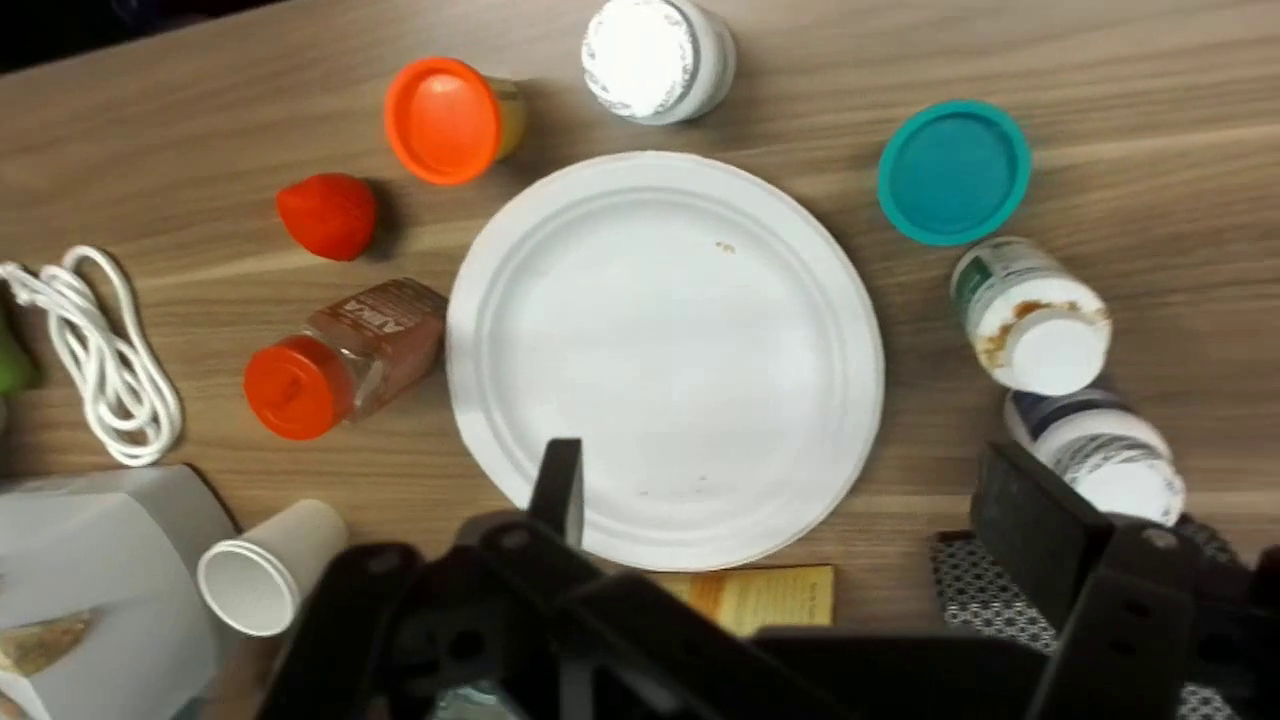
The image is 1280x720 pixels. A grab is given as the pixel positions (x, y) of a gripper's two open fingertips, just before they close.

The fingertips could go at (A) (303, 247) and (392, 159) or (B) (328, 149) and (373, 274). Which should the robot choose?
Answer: A

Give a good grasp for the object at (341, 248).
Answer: [[302, 254], [375, 136]]

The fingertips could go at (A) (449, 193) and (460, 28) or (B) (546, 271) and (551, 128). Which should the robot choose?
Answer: A

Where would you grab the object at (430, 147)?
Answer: [[460, 32], [486, 198]]

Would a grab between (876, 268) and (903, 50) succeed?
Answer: Yes

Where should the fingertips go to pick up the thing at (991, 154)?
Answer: [[873, 236], [1019, 91]]

